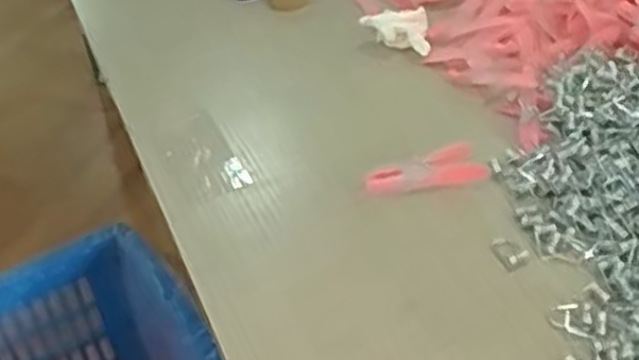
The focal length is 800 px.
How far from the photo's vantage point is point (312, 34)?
680 millimetres

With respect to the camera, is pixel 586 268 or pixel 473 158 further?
pixel 473 158

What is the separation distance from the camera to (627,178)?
48.0 centimetres

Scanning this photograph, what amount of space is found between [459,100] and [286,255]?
190mm

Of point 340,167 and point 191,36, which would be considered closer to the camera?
point 340,167

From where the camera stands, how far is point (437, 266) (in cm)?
47.3

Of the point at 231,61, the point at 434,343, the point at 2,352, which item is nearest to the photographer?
the point at 434,343

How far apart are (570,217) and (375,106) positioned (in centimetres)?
17.1

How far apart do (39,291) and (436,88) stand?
1.957 feet

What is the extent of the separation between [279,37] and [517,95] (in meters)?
0.21

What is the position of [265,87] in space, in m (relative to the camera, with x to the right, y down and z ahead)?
(-0.041, -0.071, 0.626)

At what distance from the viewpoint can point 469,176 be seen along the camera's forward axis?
523 mm

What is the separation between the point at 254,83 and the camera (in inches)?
24.88

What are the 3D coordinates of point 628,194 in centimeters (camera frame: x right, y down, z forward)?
(18.8, 1.0, 47.4)

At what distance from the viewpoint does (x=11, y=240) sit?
1.63 m

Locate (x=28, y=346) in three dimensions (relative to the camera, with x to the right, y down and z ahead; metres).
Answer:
(-0.347, 0.198, 1.041)

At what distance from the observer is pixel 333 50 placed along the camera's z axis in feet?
2.16

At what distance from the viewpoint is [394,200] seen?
51.4 cm

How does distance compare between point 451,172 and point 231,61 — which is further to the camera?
point 231,61

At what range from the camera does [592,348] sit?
41.6 cm

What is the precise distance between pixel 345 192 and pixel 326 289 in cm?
7.2

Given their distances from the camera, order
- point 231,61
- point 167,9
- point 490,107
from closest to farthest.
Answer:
point 490,107, point 231,61, point 167,9

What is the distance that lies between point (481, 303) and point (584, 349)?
62mm
